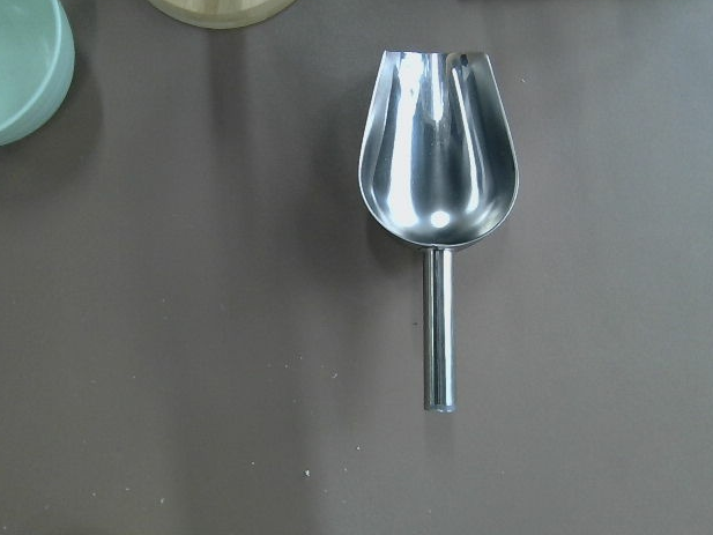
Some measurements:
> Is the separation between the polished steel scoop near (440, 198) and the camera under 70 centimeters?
yep
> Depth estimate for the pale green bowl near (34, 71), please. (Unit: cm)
~36.7 centimeters
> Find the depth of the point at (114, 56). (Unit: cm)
~37.7 centimeters
